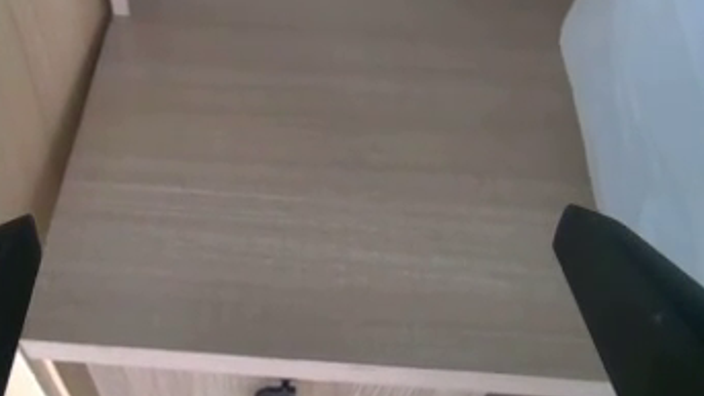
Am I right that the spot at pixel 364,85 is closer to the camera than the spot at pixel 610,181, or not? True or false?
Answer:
False
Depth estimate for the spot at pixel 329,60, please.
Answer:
60.5 centimeters
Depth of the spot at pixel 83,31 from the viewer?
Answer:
55.5 centimeters
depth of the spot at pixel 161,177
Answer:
49.5 centimeters
